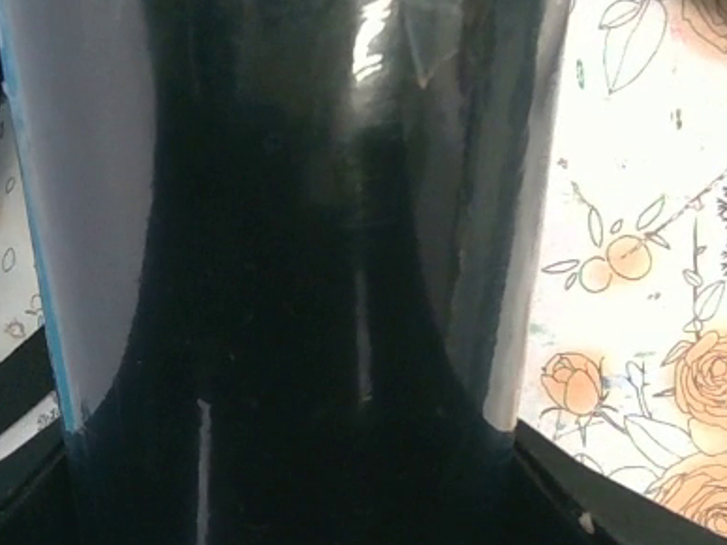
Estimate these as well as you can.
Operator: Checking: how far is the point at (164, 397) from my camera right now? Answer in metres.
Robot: approximately 0.087 metres
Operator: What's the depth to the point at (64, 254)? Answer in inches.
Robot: approximately 3.5 inches
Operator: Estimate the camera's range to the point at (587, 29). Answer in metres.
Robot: approximately 0.227 metres
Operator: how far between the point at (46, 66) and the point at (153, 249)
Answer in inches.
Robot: approximately 0.8 inches
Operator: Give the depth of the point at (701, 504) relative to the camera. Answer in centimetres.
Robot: approximately 23.3 centimetres
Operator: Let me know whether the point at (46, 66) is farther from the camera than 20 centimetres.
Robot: no
